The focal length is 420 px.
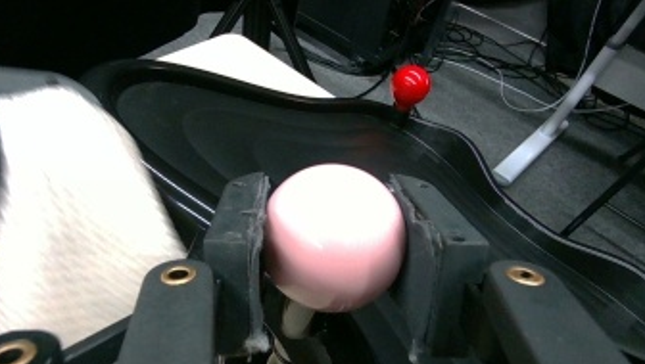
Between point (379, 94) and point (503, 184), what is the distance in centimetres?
55.8

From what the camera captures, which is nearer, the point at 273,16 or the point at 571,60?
the point at 273,16

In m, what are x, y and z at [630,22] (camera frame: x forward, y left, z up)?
(1.274, -0.886, 0.463)

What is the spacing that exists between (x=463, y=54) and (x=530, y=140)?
0.587 metres

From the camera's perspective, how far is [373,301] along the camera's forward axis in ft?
0.324

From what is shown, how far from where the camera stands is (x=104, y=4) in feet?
3.749

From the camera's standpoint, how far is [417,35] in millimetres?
1782

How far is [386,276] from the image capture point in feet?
0.289

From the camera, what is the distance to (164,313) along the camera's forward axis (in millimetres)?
59

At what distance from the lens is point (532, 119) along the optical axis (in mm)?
1701

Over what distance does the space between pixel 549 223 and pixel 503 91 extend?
27.31 inches

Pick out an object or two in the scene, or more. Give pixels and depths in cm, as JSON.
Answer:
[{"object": "pink ball", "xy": [334, 236], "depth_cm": 8.4}]

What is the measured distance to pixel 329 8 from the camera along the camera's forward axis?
1630 millimetres

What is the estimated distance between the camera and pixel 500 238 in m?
0.291

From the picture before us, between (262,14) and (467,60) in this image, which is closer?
(262,14)

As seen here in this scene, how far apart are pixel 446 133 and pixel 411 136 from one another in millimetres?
27

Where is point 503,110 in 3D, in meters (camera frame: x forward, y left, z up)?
(1.718, -0.718, 0.287)

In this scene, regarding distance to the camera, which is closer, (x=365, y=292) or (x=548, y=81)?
(x=365, y=292)
